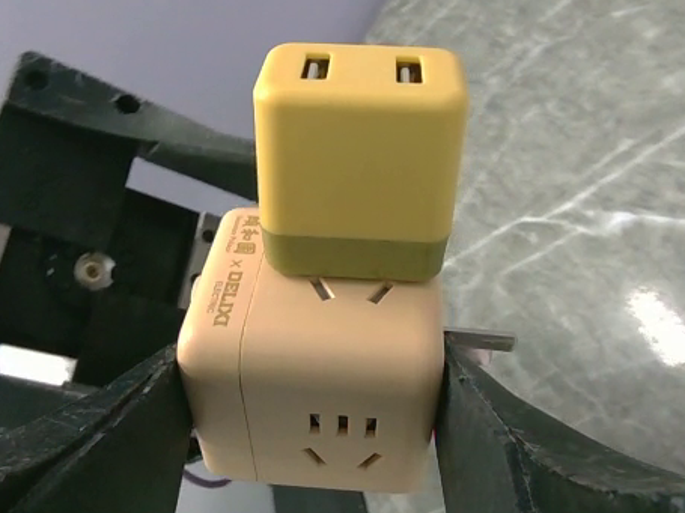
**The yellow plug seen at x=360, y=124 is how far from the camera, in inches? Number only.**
4.2

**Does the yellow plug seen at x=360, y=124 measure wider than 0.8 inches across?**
yes

